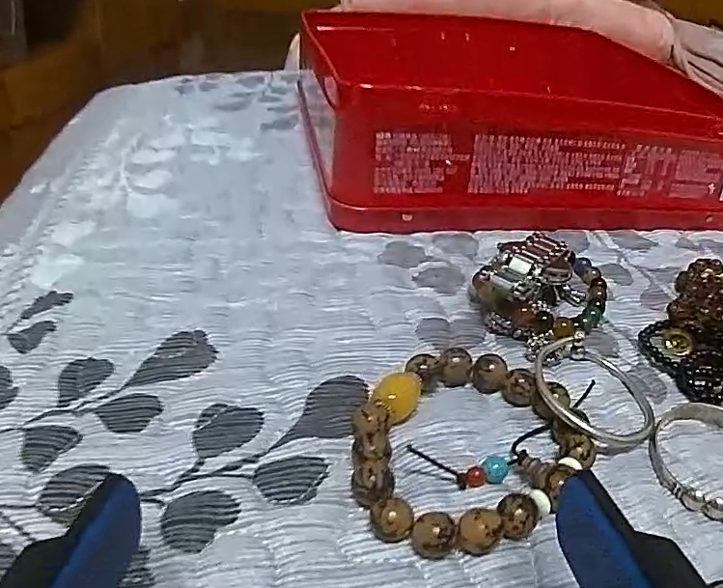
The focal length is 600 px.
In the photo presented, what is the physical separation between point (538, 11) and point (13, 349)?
1.02 m

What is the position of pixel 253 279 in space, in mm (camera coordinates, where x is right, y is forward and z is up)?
(-43, 232, 6)

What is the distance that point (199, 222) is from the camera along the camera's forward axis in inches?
10.59

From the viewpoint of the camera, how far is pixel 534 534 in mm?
142

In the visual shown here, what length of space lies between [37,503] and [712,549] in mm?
189

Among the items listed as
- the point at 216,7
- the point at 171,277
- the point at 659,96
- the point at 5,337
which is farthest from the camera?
the point at 216,7

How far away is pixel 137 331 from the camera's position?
0.20 metres

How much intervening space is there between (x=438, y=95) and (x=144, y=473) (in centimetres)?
18.0

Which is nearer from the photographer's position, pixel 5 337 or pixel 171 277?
pixel 5 337

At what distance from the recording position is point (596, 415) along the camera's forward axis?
180 millimetres

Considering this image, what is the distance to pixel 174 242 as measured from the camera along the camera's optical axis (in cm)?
25.1

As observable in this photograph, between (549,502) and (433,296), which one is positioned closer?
(549,502)

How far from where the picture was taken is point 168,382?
18.2cm

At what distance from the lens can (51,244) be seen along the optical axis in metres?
0.25

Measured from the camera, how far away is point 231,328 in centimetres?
20.6

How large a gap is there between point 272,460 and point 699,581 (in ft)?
0.38

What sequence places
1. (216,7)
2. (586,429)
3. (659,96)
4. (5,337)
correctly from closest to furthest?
(586,429) → (5,337) → (659,96) → (216,7)

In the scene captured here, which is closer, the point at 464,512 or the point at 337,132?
the point at 464,512

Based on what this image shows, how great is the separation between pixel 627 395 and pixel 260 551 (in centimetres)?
13.1

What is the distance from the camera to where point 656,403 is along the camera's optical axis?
18.5cm

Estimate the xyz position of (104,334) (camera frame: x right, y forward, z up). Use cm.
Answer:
(-9.2, 20.0, -1.4)

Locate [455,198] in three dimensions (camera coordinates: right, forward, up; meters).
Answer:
(0.042, 0.262, 0.043)

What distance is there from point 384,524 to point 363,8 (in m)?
1.03
